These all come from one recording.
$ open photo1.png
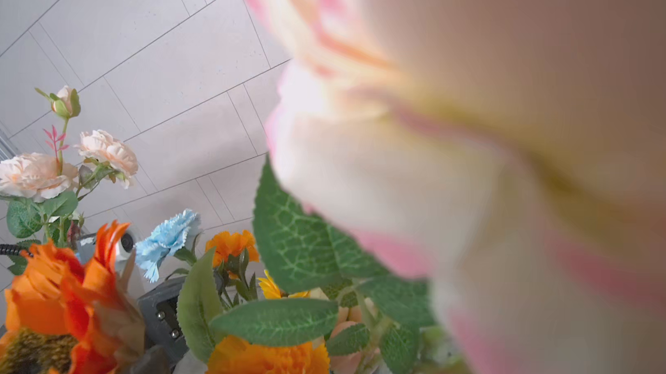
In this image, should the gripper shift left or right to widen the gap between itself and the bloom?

right

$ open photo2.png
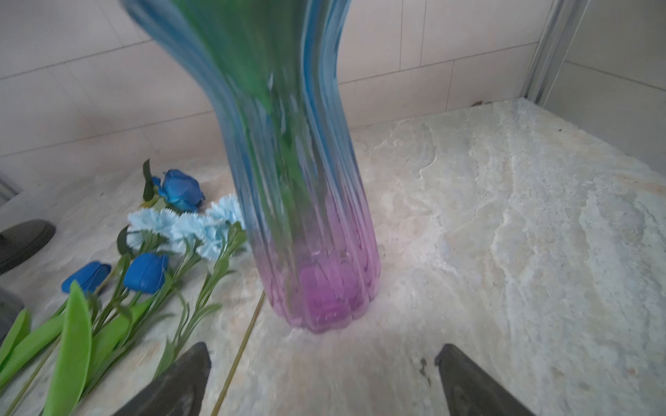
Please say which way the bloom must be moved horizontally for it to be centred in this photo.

right

